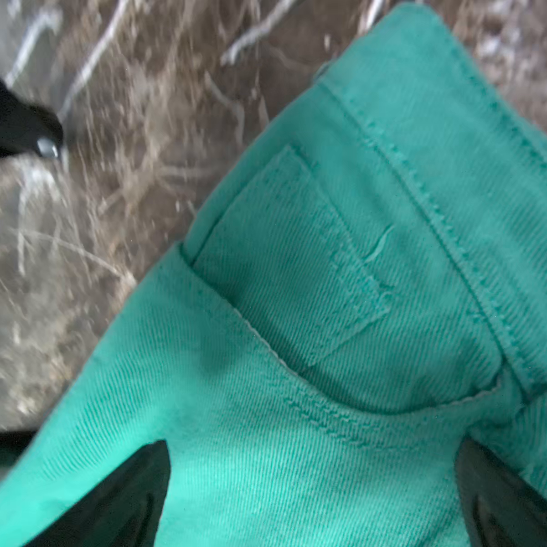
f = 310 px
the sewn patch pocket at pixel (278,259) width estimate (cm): 6.3
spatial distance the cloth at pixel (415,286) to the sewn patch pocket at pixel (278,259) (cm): 4.6
